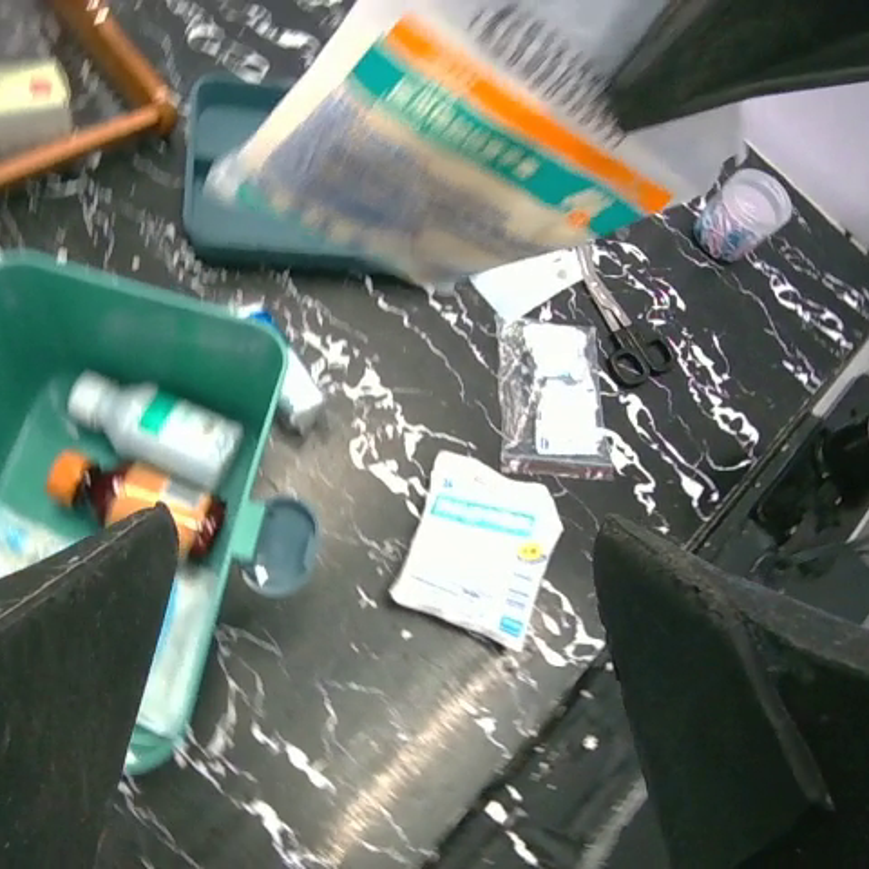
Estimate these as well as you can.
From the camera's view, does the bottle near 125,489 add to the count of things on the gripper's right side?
no
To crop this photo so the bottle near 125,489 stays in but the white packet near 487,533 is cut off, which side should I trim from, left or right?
right
